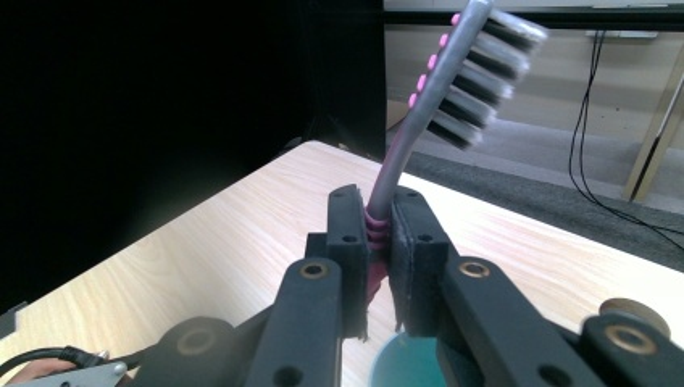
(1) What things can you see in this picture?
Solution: Toothbrush, gripper, wooden table, teal round object, black cables
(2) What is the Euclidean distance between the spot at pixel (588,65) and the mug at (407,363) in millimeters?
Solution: 1339 mm
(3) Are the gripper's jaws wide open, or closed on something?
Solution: The gripper is closed on the object between its jaws.
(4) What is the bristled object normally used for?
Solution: Cleaning teeth
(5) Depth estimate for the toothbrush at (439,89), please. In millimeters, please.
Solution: 80 mm
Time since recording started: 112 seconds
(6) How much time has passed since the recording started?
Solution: 112 seconds have passed since the recording started.
